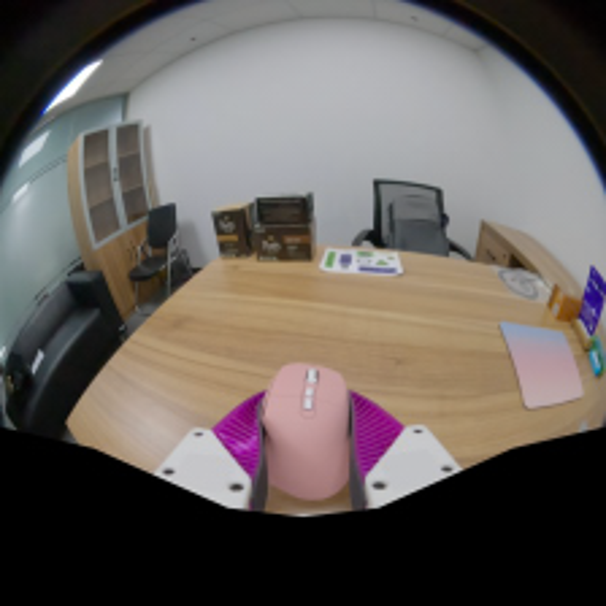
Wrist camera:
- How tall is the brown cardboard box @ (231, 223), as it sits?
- 0.142 meters
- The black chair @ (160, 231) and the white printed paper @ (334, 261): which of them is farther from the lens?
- the black chair
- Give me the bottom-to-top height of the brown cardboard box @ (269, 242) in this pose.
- 0.089 meters
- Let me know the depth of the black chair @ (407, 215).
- 1.079 meters
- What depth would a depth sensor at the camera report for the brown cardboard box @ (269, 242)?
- 0.590 meters
